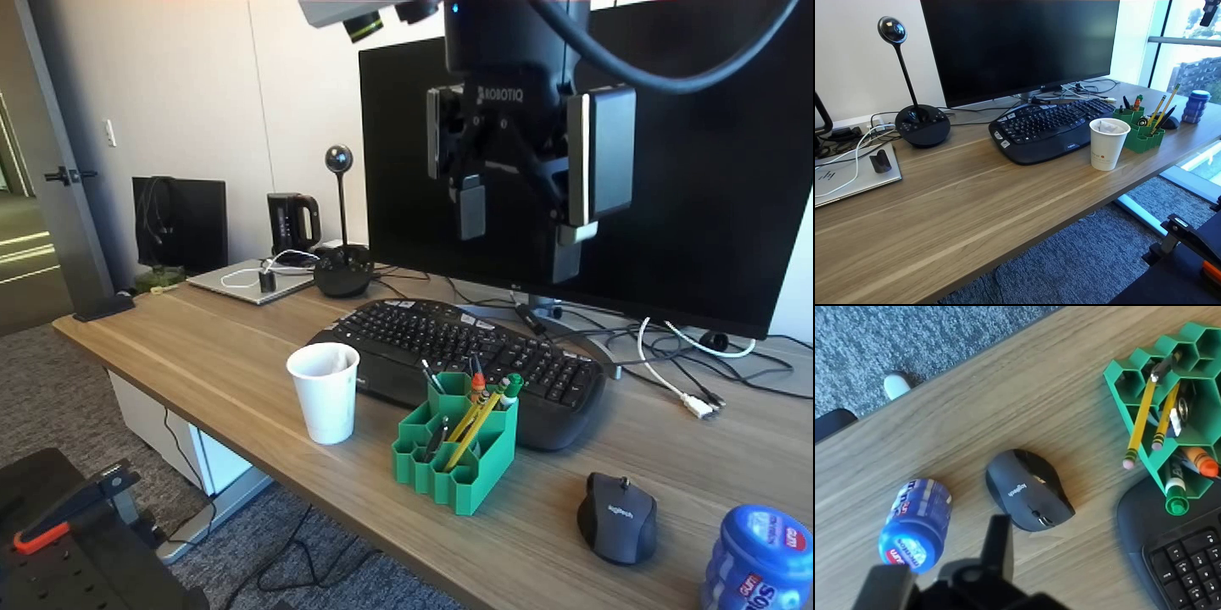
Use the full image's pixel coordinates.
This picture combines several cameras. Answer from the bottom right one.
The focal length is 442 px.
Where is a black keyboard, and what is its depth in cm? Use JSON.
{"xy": [1200, 580], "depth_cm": 49.4}
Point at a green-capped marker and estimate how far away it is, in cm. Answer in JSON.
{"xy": [1177, 498], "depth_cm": 36.4}
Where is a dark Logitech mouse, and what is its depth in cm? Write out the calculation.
Location: (1025, 489)
Edges: (1008, 450), (1044, 529)
Apparent size = sqrt((1044 - 1008)^2 + (529 - 450)^2) = 87 px
Real size ≈ 9.3 cm
Distance = focal length * real size / apparent size = 442 * 9.3 / 87 = 47.2 cm
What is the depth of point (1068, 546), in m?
0.521
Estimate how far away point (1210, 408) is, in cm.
39.2
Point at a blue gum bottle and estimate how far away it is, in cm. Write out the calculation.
Location: (917, 525)
Edges: (888, 515), (946, 533)
Apparent size = sqrt((946 - 888)^2 + (533 - 515)^2) = 61 px
Real size ≈ 5.6 cm
Distance = focal length * real size / apparent size = 442 * 5.6 / 61 = 40.6 cm
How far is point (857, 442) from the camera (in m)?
0.441
